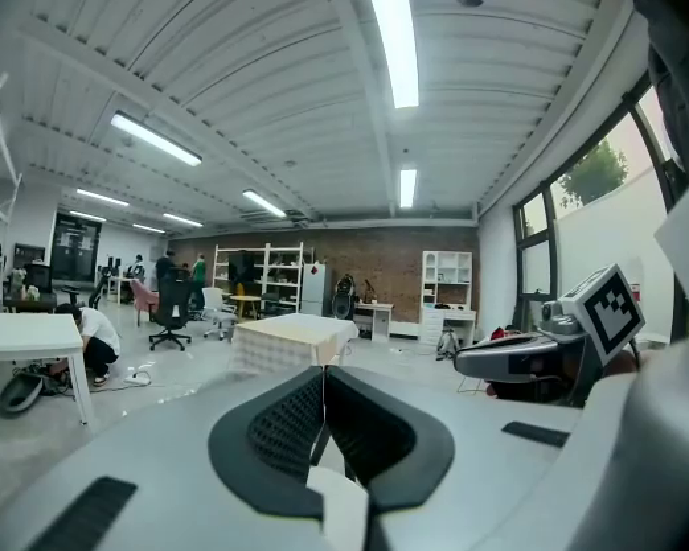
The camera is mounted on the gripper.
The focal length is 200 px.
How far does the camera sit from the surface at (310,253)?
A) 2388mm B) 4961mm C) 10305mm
B
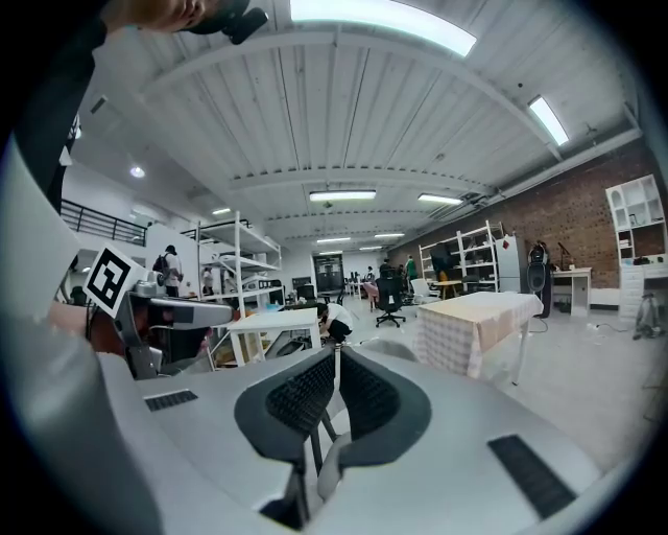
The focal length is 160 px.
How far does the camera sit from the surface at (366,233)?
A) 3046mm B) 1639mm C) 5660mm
C
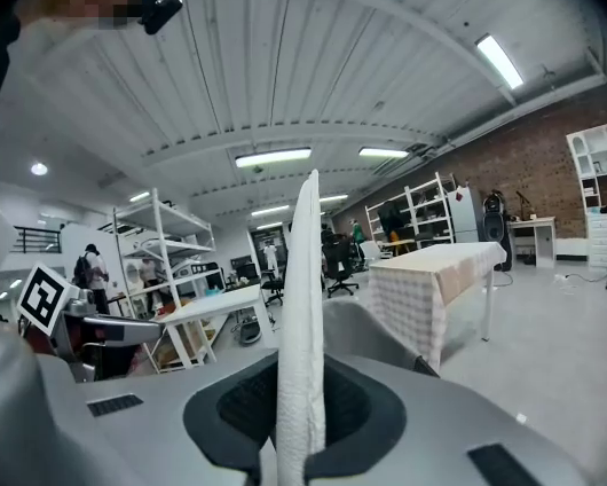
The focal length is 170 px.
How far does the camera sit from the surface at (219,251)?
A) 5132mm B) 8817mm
A
